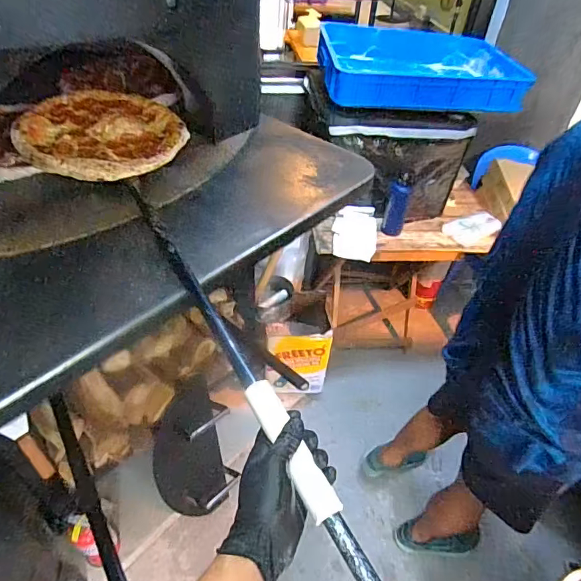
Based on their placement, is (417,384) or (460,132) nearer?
(460,132)

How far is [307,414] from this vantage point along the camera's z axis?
1774 mm

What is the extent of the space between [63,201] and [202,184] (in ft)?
0.77

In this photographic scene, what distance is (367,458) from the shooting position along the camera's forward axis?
1.51 meters

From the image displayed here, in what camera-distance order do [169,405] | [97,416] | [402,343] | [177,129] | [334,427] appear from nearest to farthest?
[177,129]
[97,416]
[169,405]
[334,427]
[402,343]

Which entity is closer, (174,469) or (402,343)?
(174,469)

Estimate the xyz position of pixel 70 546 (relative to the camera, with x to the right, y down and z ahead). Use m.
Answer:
(-0.564, 0.658, 1.139)

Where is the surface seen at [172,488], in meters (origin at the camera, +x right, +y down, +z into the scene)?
(-0.349, 0.584, 1.309)

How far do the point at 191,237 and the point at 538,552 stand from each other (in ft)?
4.68

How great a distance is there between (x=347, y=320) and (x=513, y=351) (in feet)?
4.84

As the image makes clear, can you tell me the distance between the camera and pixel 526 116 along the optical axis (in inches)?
72.20

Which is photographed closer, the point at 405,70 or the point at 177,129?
the point at 177,129

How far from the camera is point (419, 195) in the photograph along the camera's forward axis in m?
1.52

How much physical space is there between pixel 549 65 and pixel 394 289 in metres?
1.08

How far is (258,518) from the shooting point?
0.39 m

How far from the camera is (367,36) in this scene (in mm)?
1530

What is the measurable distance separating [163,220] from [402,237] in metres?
1.01

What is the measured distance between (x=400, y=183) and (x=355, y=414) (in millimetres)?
928

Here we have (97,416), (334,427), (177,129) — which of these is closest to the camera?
(177,129)

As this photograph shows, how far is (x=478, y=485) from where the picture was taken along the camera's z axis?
101.0cm

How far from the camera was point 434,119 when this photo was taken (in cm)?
136.9

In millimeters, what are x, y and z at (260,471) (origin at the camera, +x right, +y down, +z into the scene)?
(-28, 169, 414)

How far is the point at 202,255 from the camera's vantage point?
2.109ft
